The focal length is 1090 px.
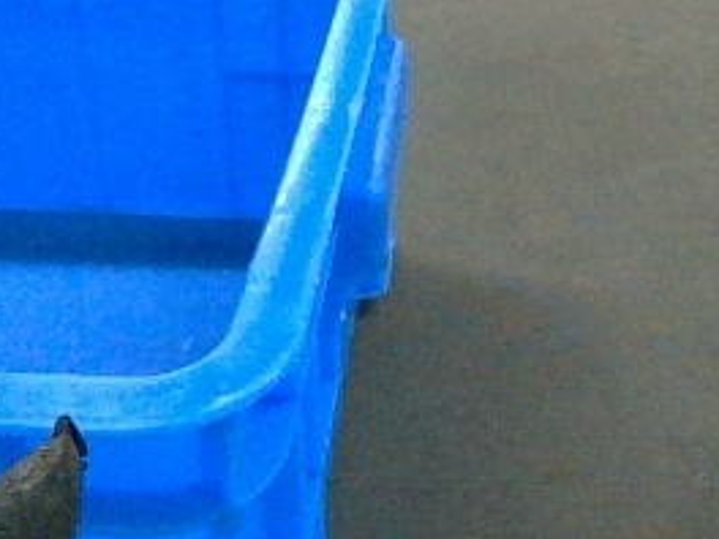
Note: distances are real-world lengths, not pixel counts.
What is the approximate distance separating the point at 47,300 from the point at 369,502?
0.18 meters

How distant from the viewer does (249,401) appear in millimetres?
194

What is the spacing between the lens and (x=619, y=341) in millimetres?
473

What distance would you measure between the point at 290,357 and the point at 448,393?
24.8 cm

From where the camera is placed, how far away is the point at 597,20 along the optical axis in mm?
828

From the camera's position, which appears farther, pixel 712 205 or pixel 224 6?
pixel 712 205

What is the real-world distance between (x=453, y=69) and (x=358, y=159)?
1.501 ft

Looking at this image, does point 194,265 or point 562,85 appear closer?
point 194,265

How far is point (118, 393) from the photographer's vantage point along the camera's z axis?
0.19 meters

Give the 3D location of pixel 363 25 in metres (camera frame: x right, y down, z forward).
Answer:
(0.001, -0.075, 0.333)

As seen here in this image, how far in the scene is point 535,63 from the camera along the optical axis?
0.76m

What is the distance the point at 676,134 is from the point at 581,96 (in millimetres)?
77

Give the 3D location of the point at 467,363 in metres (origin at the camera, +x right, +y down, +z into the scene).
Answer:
(0.045, 0.039, 0.459)

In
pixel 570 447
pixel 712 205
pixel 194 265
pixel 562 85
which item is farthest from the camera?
pixel 562 85

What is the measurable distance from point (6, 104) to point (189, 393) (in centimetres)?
35.5

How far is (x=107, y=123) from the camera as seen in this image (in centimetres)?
50.2

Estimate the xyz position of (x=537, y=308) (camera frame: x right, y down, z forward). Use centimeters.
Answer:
(8.1, 1.8, 49.4)

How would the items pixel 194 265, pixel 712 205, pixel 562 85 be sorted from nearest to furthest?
pixel 194 265
pixel 712 205
pixel 562 85

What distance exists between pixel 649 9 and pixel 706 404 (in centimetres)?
49.7

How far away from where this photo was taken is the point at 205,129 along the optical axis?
49.9 cm

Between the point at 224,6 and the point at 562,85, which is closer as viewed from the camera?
the point at 224,6

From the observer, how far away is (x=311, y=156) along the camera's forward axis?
0.875 ft

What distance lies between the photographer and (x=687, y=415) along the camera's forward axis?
431 mm
